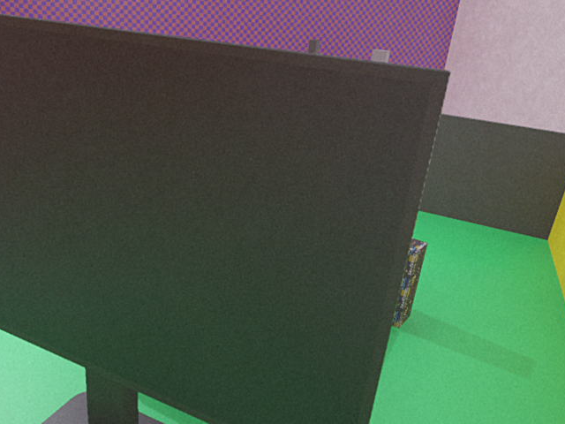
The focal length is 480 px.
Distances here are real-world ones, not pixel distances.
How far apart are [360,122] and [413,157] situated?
0.138 feet

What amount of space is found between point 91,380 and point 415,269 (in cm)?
58.4

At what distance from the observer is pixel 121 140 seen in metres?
0.404

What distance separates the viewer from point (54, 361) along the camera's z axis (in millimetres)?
729

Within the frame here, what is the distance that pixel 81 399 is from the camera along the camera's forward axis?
65.4 centimetres

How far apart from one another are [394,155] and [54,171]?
318mm

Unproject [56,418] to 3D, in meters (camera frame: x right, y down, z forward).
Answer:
(-0.298, 0.272, 0.620)

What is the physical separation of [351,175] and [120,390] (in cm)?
37.2

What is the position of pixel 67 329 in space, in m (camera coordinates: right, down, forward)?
(-0.234, 0.128, 0.512)

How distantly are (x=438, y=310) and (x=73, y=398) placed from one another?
2.315ft

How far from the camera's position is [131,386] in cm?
50.0

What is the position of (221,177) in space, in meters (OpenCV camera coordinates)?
(-0.049, -0.028, 0.377)

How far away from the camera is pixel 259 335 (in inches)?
16.18

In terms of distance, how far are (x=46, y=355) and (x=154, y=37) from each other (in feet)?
1.934

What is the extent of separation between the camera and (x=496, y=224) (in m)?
1.474

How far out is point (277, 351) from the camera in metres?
0.408

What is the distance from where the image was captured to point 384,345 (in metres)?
0.367

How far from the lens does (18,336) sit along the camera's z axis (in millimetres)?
552
